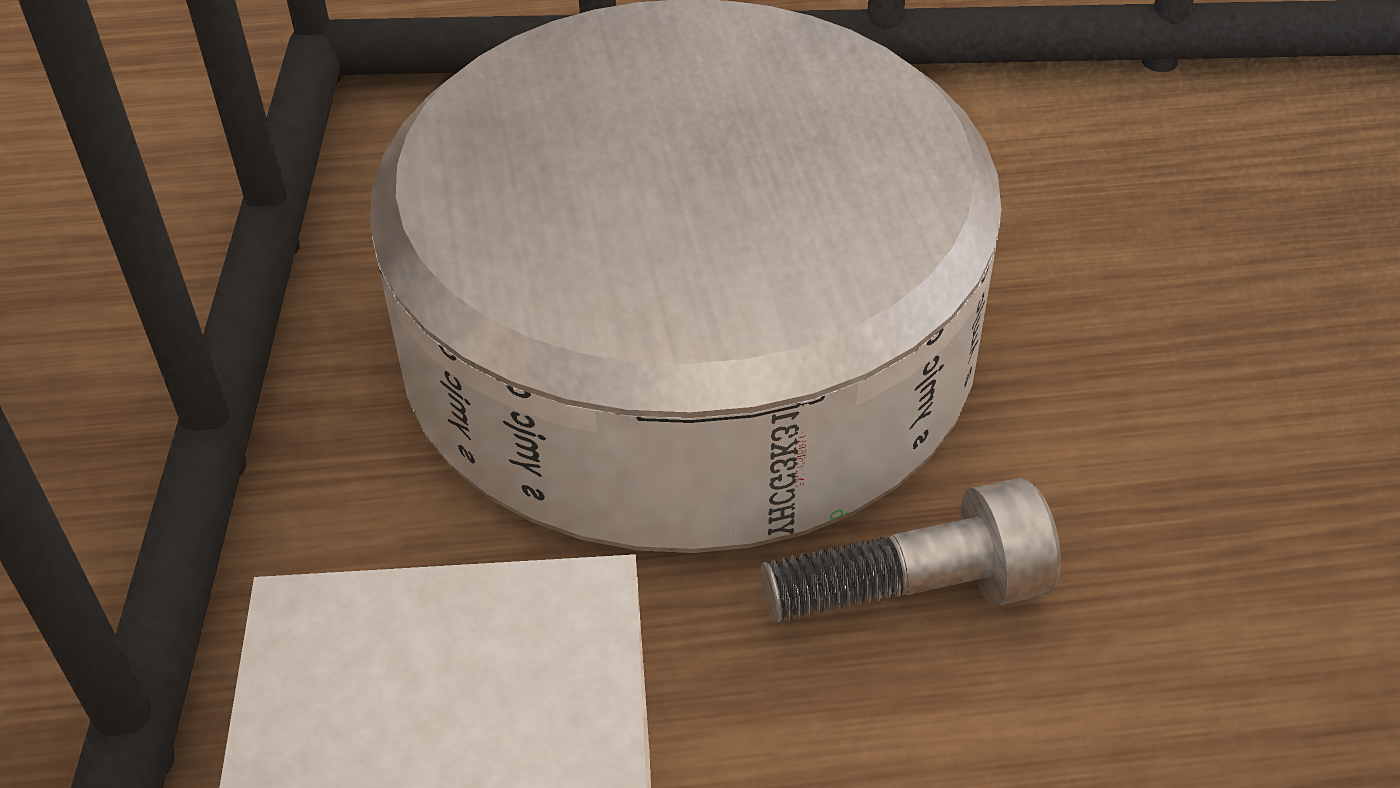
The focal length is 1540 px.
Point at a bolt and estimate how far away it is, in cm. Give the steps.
Position in the image: (966, 550)
Edges: (764, 595), (1056, 530)
Apparent span = √((1056 - 764)² + (595 - 530)²) = 299 px
Real span ≈ 3.7 cm
Depth = focal length × real span / apparent span = 1540 × 3.7 / 299 = 19.1 cm
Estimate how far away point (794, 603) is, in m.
0.190
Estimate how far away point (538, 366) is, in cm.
18.3
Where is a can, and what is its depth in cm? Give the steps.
Position in the image: (687, 272)
Edges: (381, 276), (990, 276)
Apparent span = 990 - 381 = 609 px
Real span ≈ 7.8 cm
Depth = focal length × real span / apparent span = 1540 × 7.8 / 609 = 19.7 cm
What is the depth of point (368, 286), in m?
0.242
